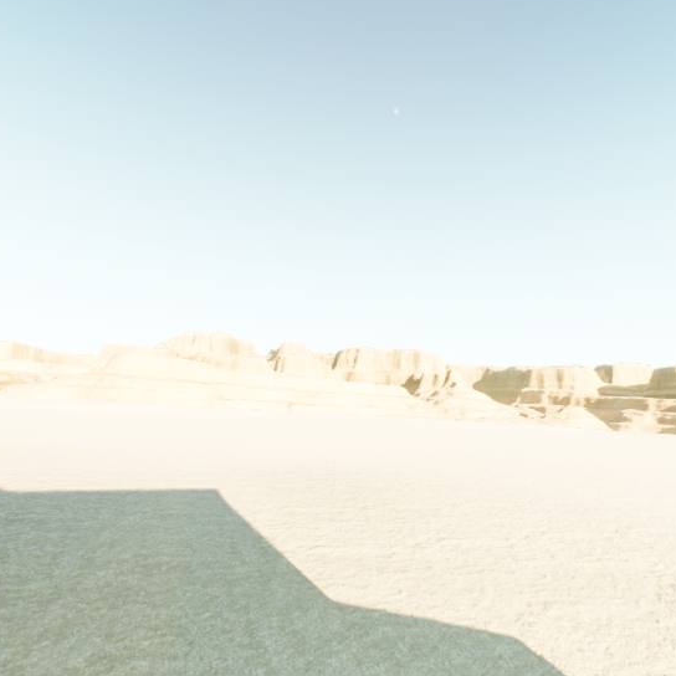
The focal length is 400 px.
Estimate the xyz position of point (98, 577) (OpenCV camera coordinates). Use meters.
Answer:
(-4.69, 4.70, 8.13)

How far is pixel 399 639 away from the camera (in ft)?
21.6

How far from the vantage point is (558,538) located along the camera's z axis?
475 inches

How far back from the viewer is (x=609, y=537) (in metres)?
12.5

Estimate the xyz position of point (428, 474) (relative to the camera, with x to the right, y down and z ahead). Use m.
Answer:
(4.92, 7.41, 21.84)

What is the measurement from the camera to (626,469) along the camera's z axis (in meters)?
28.6

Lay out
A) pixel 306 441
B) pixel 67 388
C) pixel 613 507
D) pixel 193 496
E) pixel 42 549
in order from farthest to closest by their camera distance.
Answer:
1. pixel 67 388
2. pixel 306 441
3. pixel 613 507
4. pixel 193 496
5. pixel 42 549

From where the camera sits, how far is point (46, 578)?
7.97 meters

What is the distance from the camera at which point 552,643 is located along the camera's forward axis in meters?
6.68

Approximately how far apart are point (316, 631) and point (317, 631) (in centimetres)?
2

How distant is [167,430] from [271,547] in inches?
1173

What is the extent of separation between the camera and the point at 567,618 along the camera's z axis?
7.49m

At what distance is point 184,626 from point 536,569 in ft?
25.7

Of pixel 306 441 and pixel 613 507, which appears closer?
pixel 613 507

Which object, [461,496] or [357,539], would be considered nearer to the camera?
[357,539]

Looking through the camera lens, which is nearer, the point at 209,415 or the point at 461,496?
the point at 461,496

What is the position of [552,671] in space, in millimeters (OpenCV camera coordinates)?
(3135, 4871, 5967)

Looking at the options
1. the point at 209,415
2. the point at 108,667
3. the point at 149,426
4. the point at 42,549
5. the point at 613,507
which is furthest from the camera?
the point at 209,415

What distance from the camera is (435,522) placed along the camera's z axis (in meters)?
13.0

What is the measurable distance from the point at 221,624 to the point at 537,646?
16.8 ft

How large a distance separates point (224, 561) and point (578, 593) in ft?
25.1

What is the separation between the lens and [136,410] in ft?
191

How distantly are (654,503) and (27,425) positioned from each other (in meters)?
42.9
